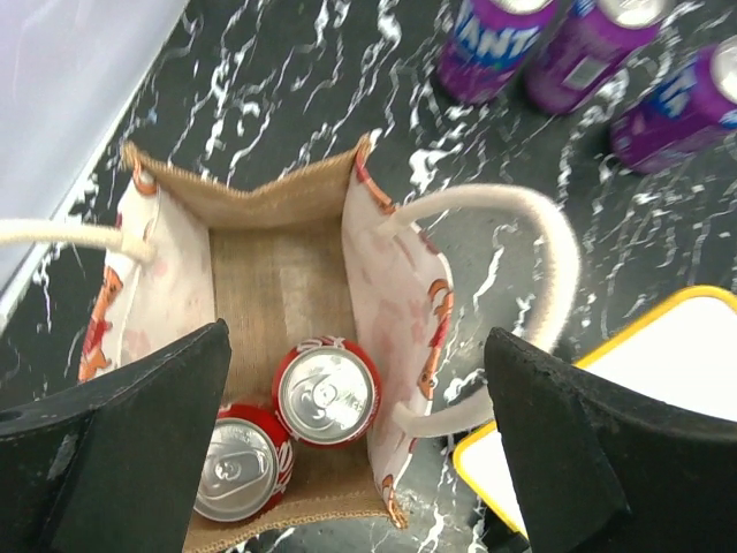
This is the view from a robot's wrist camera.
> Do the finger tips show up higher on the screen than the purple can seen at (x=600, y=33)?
no
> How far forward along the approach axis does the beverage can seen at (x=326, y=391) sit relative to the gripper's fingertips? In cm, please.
3.3
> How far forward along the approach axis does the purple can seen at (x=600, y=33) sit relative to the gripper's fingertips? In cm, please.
25.3
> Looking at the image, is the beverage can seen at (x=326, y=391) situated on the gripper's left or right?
left
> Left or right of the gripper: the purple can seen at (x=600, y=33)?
right
